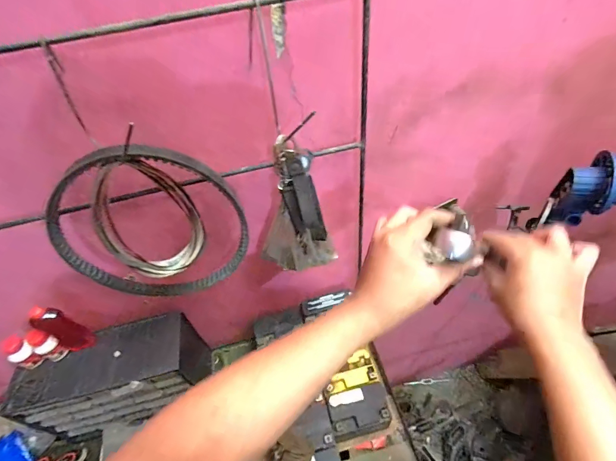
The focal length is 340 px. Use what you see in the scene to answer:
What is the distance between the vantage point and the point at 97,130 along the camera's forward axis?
1.321 feet

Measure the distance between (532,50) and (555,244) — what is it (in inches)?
11.45

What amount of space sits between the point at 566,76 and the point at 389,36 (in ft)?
0.99

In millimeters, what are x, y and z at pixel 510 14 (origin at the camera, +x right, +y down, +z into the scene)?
(266, -284, 441)

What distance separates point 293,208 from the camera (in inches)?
18.38

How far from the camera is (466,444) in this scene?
118.5 centimetres

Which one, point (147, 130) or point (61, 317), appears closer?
point (147, 130)

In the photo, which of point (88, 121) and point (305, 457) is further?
point (305, 457)

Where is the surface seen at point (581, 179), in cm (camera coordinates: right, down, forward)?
(33.5, -6.3, 41.2)

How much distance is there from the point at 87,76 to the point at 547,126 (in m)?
0.68

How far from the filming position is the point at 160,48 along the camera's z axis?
1.202 ft

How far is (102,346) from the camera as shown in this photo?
60.2 cm

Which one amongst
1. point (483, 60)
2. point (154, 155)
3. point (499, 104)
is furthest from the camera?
point (499, 104)

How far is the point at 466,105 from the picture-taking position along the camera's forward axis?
0.52 m

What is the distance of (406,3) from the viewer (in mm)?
409

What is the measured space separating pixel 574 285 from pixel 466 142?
0.968 feet

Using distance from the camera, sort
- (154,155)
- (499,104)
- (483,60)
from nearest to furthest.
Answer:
(154,155) → (483,60) → (499,104)

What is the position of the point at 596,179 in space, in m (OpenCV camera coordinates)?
(0.348, -0.062, 0.406)

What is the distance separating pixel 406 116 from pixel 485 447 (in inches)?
47.63

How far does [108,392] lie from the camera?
579mm

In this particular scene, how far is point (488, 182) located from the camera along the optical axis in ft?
2.11

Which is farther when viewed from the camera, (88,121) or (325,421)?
(325,421)

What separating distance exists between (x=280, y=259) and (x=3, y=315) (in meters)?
0.81
